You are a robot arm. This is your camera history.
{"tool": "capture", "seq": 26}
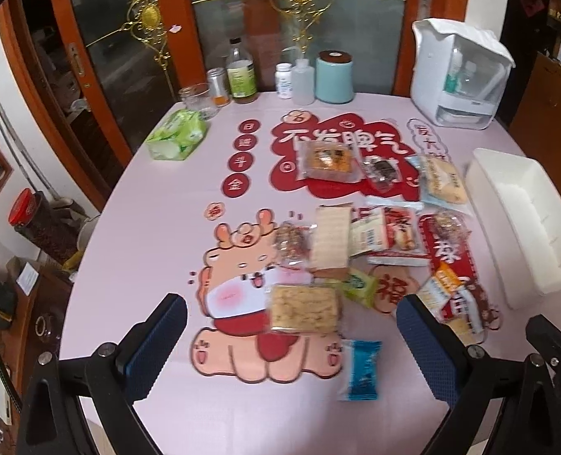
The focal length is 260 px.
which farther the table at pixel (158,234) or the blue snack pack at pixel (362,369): the table
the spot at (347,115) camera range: 59.7 centimeters
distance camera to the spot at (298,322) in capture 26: 29.8 centimeters
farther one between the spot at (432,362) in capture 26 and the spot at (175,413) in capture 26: the spot at (175,413) in capture 26
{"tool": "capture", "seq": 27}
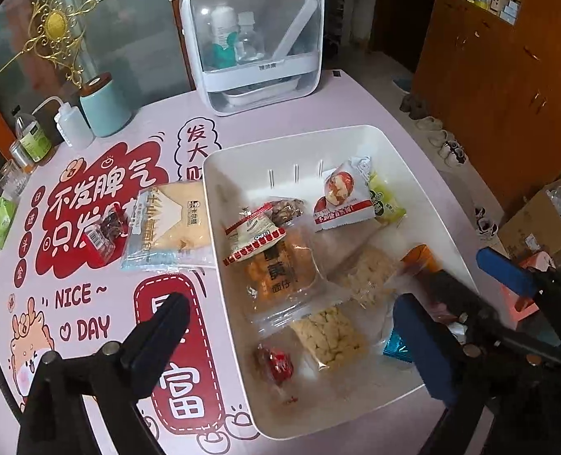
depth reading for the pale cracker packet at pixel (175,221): 32.3 centimeters
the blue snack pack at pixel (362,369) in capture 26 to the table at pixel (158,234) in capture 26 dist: 39.0 centimeters
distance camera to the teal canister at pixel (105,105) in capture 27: 42.1 centimeters
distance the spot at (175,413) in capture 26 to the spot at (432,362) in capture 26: 33.6 centimeters
